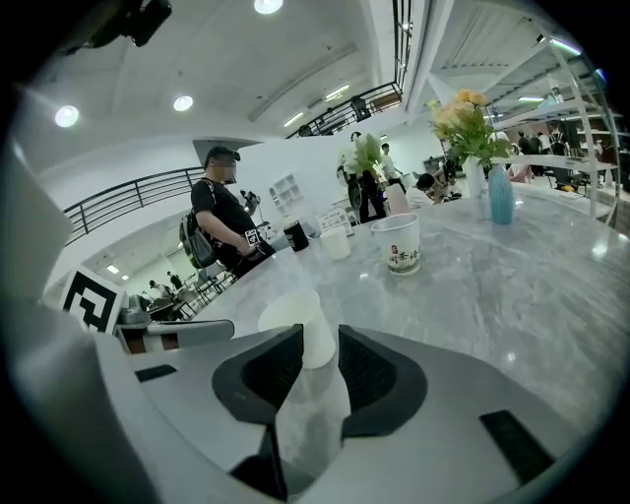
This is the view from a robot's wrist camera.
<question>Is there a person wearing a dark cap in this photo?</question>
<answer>Yes, a person on the left side of the scene is wearing a dark cap.</answer>
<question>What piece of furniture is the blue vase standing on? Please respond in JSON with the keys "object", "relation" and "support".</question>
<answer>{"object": "blue vase", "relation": "on", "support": "table"}</answer>
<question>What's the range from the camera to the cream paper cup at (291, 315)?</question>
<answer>Roughly 0.5 feet.</answer>
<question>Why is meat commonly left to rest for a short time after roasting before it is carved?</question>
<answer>Resting allows the meat to retain more of its juices when it is carved.</answer>
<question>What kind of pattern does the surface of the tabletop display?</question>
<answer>The tabletop displays a grey and white marbled pattern.</answer>
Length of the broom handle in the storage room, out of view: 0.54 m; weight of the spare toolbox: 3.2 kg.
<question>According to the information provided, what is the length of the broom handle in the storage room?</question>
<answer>The broom handle in the storage room is 0.54 m long.</answer>
